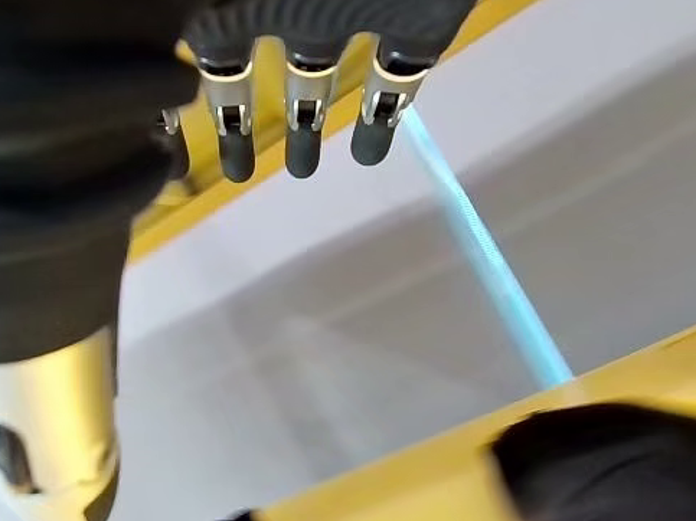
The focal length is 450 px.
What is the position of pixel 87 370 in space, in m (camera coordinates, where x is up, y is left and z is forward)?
(-0.018, 0.042, 0.069)

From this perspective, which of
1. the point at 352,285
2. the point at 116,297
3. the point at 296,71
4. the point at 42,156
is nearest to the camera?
the point at 42,156

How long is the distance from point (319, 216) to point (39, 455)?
652mm

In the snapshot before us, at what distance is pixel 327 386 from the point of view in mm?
729

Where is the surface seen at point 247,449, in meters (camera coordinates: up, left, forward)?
(-0.318, 0.170, 0.755)

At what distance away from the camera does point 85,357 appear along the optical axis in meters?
0.07

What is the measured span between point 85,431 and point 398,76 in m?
0.12

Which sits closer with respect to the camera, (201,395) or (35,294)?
(35,294)

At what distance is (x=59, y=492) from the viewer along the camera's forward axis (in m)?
0.08

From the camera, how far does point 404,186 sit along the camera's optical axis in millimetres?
706

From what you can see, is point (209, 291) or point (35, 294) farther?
point (209, 291)

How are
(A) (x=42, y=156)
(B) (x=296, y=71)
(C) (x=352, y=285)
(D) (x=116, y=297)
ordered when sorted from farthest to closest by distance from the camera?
(C) (x=352, y=285), (B) (x=296, y=71), (D) (x=116, y=297), (A) (x=42, y=156)

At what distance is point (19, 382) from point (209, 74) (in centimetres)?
9.5

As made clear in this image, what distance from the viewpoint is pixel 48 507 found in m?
0.08

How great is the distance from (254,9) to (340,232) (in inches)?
25.26

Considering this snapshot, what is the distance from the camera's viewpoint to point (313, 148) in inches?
7.51

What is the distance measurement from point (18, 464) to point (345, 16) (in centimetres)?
9.6

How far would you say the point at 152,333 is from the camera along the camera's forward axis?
75.5cm

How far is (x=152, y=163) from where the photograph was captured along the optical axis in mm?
60

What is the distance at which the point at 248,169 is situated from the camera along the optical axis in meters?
0.20

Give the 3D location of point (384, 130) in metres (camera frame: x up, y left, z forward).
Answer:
(0.047, -0.013, 0.165)

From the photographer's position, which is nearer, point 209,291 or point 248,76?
point 248,76

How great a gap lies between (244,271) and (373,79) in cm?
62.0
